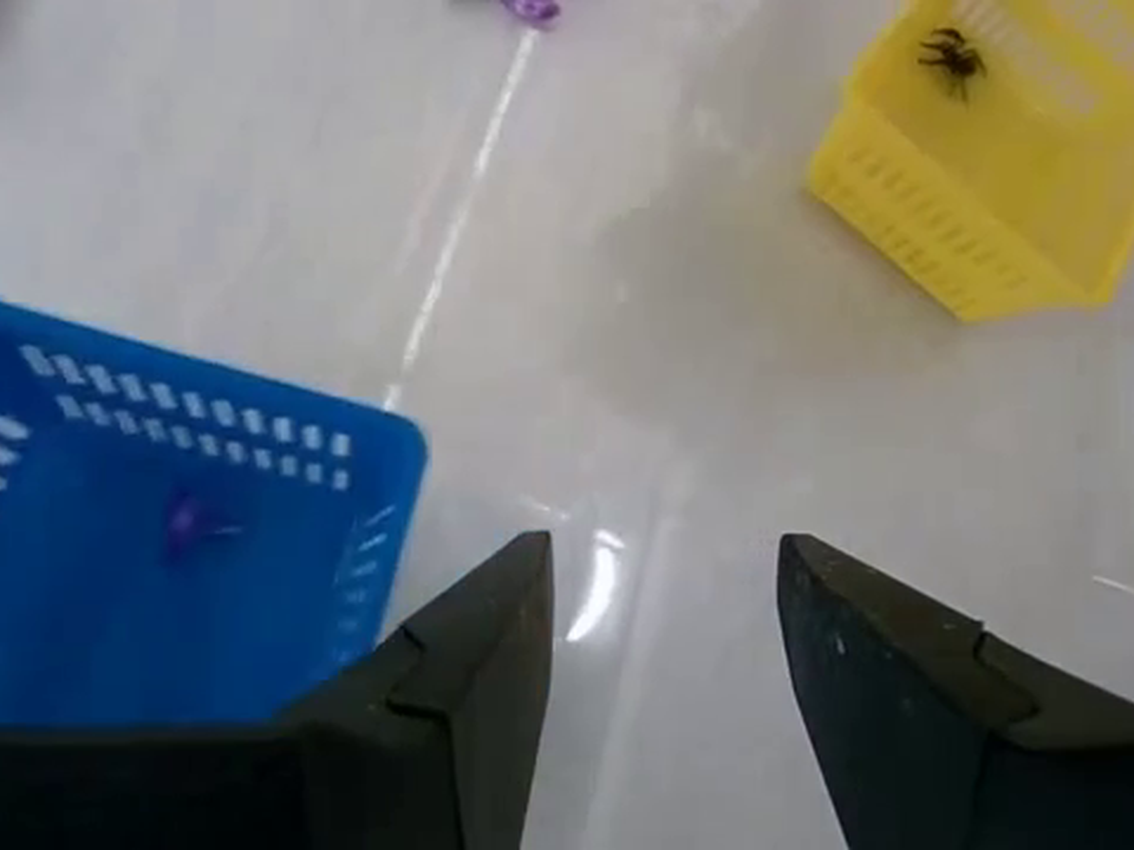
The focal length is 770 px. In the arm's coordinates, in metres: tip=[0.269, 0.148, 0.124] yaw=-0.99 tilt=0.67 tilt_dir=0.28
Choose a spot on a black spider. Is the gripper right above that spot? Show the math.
Black spider: pixel (948, 55)
Going straight down, the gripper lands at: (536, 616)
Offset right in the picture ~ 0.173 m
Offset up in the picture ~ 0.237 m
Picture right, in the arm's axes = (cos(yaw), sin(yaw)) = (cos(-0.99), sin(-0.99)) = (0.549, -0.836)
Picture up, in the arm's axes = (-sin(yaw), cos(yaw)) = (0.836, 0.549)
Move = offset right * picture right + offset up * picture up = 0.173 * (0.549, -0.836) + 0.237 * (0.836, 0.549) = (0.293, -0.015) m
New position = tip + move = (0.269, 0.148) + (0.293, -0.015) = (0.562, 0.133) m
Length of the move = sqrt(0.293**2 + (-0.015)**2) = 0.293 m
Lined up (within 0.02 m)? 0.293 >= 0.02, so no
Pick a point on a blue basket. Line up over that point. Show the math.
Blue basket: pixel (98, 544)
Going straight down, the gripper lands at: (536, 616)
Offset right in the picture ~ -0.119 m
Offset up in the picture ~ 0.017 m
Picture right, in the arm's axes = (cos(yaw), sin(yaw)) = (cos(-0.99), sin(-0.99)) = (0.549, -0.836)
Picture up, in the arm's axes = (-sin(yaw), cos(yaw)) = (0.836, 0.549)
Move = offset right * picture right + offset up * picture up = -0.119 * (0.549, -0.836) + 0.017 * (0.836, 0.549) = (-0.051, 0.109) m
New position = tip + move = (0.269, 0.148) + (-0.051, 0.109) = (0.218, 0.257) m
Length of the move = sqrt((-0.051)**2 + 0.109**2) = 0.120 m
Lined up to begin with (within 0.02 m)? 0.120 >= 0.02, so no
